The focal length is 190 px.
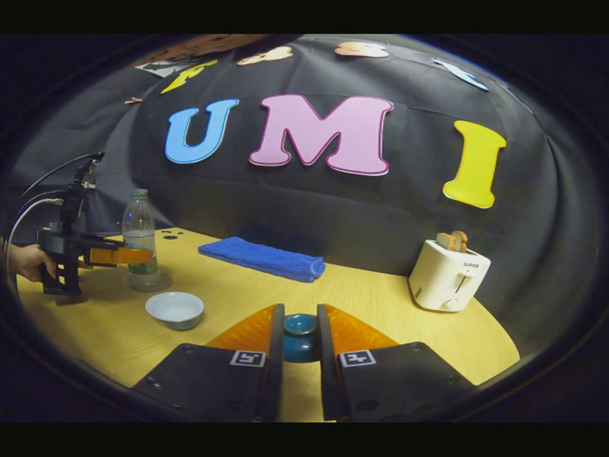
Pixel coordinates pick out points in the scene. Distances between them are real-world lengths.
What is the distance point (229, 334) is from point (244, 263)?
38.3cm

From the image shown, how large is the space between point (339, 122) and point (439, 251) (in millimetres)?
417

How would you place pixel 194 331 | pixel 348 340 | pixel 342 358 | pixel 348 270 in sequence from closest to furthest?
pixel 342 358 < pixel 348 340 < pixel 194 331 < pixel 348 270

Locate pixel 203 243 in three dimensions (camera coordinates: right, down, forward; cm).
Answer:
(-33.1, 5.0, 57.0)

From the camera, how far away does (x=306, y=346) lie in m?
0.097

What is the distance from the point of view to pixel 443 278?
11.36 inches

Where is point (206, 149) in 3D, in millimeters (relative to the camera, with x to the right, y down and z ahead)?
(-322, -310, 524)

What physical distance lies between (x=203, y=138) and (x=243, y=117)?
168mm

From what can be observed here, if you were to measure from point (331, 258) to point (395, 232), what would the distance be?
0.201 meters

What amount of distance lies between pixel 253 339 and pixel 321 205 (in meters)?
0.447

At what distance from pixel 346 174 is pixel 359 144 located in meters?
0.098

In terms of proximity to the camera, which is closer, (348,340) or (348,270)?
(348,340)

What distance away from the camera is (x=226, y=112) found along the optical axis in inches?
18.30

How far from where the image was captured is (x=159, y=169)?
56.1 cm

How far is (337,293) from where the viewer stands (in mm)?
374

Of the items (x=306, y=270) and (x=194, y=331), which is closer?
(x=194, y=331)

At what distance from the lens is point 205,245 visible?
0.498 metres

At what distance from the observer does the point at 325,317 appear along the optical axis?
115mm

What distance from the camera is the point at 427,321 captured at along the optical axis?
10.56 inches

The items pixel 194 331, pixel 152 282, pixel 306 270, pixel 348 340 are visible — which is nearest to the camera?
pixel 348 340

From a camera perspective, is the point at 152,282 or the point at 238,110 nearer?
the point at 152,282

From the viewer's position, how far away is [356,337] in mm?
85

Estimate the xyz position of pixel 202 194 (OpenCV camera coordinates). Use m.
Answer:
(-0.355, -0.142, 0.592)
